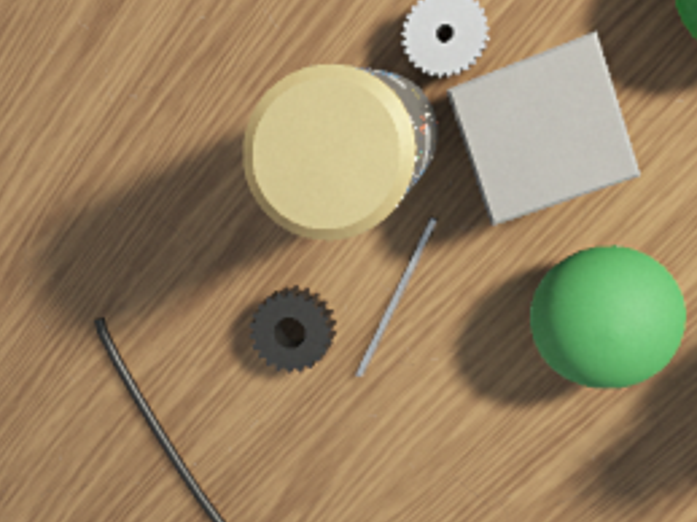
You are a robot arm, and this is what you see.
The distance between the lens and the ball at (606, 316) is 372 mm.
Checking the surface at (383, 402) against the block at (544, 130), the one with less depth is the block at (544, 130).
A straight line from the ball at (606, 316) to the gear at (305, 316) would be 127 mm long.
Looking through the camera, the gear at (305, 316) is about 429 mm away.
